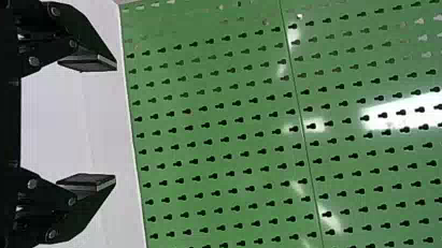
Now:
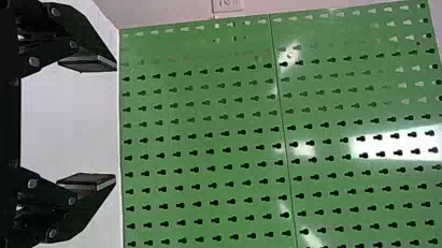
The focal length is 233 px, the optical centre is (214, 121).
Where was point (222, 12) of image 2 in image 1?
out of view
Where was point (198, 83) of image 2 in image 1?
[205, 53]
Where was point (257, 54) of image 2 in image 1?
[264, 18]
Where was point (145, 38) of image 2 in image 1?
[146, 11]
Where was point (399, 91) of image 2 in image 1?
[420, 44]
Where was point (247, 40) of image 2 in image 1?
[253, 4]
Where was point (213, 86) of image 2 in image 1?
[220, 55]
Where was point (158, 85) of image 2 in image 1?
[164, 59]
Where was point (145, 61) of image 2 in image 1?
[149, 35]
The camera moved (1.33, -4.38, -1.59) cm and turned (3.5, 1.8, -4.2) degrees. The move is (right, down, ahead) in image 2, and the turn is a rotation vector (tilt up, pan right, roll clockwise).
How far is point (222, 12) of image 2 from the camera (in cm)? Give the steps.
Same point in image 1: out of view, so can't triangulate
Depth by eye ≈ 89.8 cm
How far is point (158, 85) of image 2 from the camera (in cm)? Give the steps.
Same point in image 1: (164, 59)
Lens distortion: small
Corrected for the turn = (164, 59) rotated by (-3.5, -1.8, 4.2) degrees = (161, 70)
Disparity in y = 70 − 85 = -15 px
Pixels from centre = 70 − 121 = -51 px
Depth = (focal length × move down − pixels from centre × move ahead) / disparity = (233 × (-4.38) − (-51) × (-1.59)) / (-15) = (-1020.54 − 81.09) / (-15) = -1101.63 / (-15) = 73.4 cm
